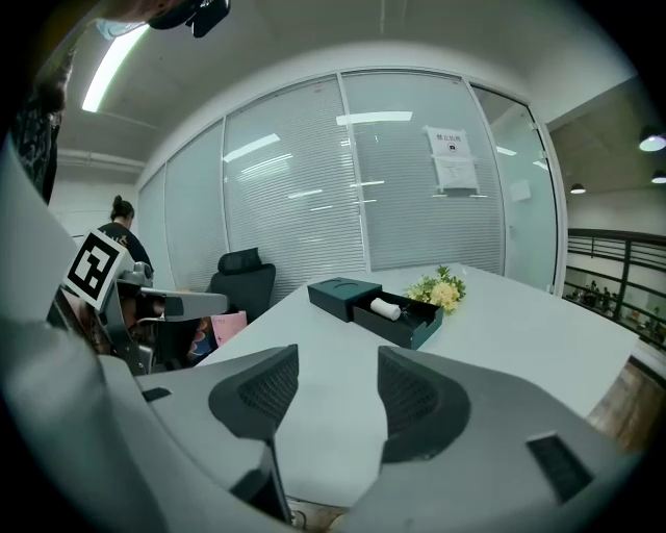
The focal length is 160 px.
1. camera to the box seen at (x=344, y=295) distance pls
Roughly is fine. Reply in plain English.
About 17 inches.
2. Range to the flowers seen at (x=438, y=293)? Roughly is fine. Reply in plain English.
16 inches.
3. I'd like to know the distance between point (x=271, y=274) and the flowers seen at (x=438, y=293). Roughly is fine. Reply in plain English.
Somewhere around 39 inches.
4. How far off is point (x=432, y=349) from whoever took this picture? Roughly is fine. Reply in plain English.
The camera is 10 inches from point (x=432, y=349).
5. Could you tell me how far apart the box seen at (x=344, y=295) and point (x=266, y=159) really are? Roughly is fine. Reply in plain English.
49 inches
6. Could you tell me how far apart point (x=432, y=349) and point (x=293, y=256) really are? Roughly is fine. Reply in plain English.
My estimate is 41 inches.
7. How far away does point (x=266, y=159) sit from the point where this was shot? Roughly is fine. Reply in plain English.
It's about 41 inches away.
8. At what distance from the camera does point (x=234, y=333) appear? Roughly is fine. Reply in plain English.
That's 30 inches.
